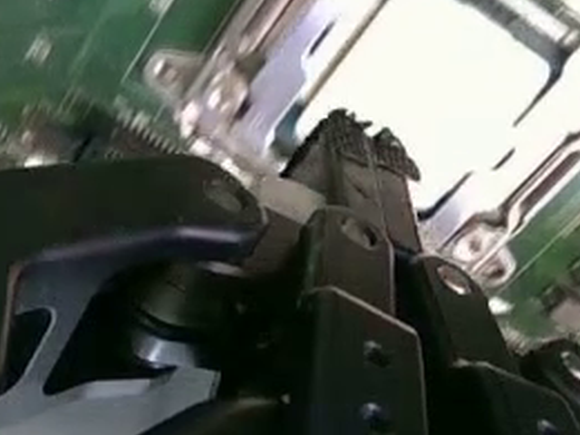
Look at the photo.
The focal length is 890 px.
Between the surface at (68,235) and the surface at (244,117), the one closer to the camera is the surface at (68,235).
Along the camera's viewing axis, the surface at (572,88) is 0.186 m out.
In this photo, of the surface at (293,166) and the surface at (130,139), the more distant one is the surface at (130,139).
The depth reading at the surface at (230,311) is 0.110 m.
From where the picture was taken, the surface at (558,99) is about 0.187 m away.
